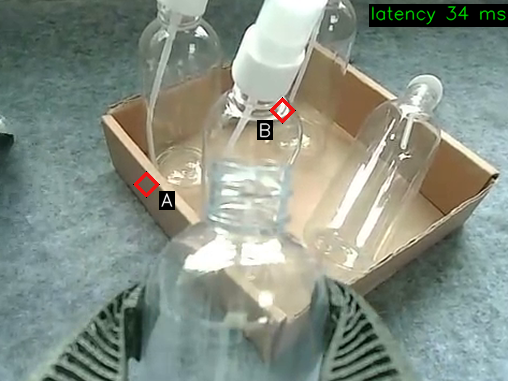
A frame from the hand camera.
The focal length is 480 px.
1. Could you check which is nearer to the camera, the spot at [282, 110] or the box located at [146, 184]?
spot at [282, 110]
